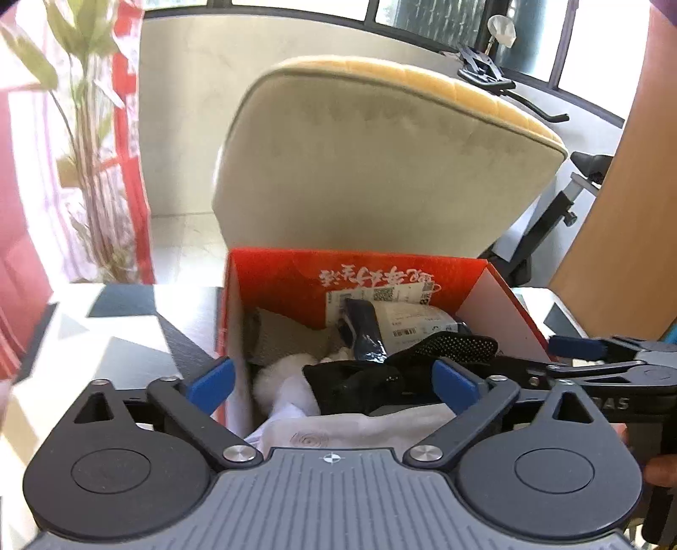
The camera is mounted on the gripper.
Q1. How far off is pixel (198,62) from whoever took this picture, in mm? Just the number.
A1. 1006

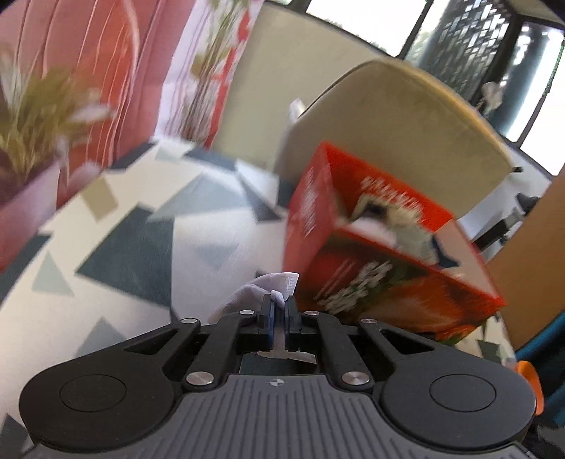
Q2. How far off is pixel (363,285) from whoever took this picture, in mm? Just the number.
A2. 252

